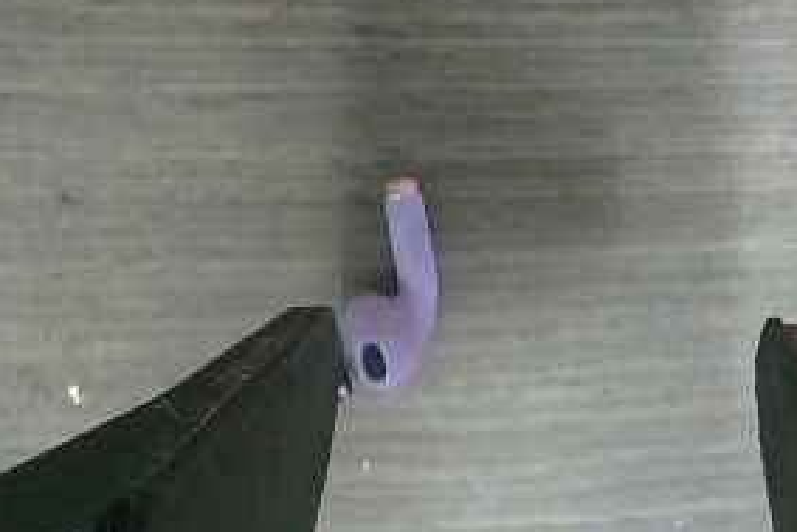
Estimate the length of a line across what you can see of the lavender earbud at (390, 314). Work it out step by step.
True size ≈ 3.0 cm
Opposite edges: (366, 386), (427, 211)
Size in the image = √((427 − 366)² + (386 − 211)²) = 185 px
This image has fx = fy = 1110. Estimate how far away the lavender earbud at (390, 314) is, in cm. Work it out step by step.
Distance = focal length × true size ÷ size in the image = 1110 × 3.0 ÷ 185 = 18.0 cm
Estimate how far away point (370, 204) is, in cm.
17.6
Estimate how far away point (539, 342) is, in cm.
18.8
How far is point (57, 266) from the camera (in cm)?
17.3
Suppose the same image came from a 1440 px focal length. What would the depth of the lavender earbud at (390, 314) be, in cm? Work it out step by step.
Distance = focal length × true size ÷ size in the image = 1440 × 3.0 ÷ 185 = 23.4 cm
